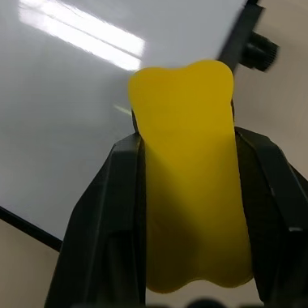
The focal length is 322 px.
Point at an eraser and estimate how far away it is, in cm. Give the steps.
Position in the image: (188, 177)
Endpoints: (179, 68), (199, 280)
Size in pixels = sqrt((199 - 179)^2 + (280 - 68)^2) = 213 px
Physical size: about 5.9 cm
Distance from the camera = focal length * physical size / size in pixels = 322 * 5.9 / 213 = 8.9 cm
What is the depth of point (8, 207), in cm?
10.6
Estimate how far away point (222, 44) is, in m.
0.114
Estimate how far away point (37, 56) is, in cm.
11.1
